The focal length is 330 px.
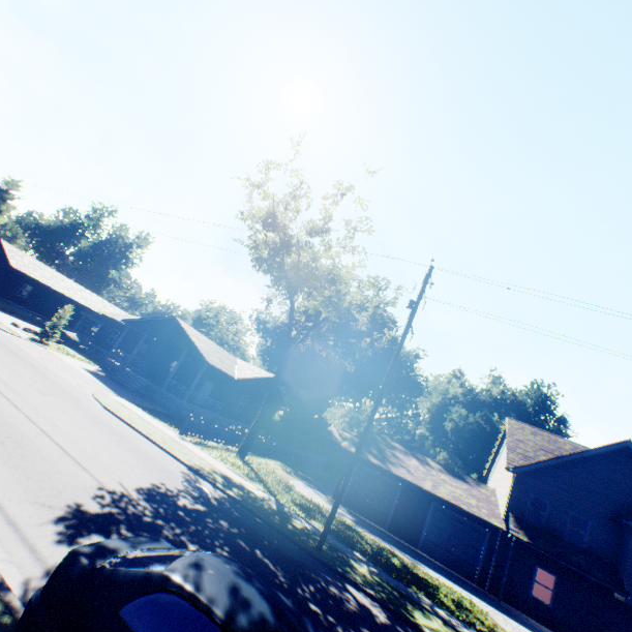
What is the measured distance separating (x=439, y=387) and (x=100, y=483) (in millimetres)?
67168

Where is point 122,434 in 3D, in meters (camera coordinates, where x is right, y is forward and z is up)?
(-7.84, 13.33, -4.83)

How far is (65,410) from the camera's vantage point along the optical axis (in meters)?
12.7

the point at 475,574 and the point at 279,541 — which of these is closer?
the point at 279,541

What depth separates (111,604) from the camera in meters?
3.29

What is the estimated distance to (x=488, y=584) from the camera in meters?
19.5

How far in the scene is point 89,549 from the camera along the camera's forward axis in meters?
3.87

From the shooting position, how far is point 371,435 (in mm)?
28510

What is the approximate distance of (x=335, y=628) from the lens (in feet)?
24.3

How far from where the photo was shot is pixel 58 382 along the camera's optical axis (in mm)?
16348

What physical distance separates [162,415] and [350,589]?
16.7 meters

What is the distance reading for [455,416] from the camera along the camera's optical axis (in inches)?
2047

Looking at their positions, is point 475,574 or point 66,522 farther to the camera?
point 475,574

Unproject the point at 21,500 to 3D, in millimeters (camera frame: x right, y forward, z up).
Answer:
(-5553, 6178, -3471)

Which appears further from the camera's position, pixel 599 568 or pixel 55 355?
pixel 55 355

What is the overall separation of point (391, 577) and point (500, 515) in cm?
1237

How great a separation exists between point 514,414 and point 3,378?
6344 centimetres

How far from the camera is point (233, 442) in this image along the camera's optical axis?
23.4 m

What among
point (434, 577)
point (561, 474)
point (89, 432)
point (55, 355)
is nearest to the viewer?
point (89, 432)

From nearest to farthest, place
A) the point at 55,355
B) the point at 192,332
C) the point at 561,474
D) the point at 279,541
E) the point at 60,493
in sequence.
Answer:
the point at 60,493 → the point at 279,541 → the point at 561,474 → the point at 55,355 → the point at 192,332

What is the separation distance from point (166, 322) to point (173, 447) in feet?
54.6

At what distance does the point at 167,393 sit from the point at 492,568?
24.3 meters

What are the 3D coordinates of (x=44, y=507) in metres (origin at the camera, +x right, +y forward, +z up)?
(-5.22, 6.33, -3.69)
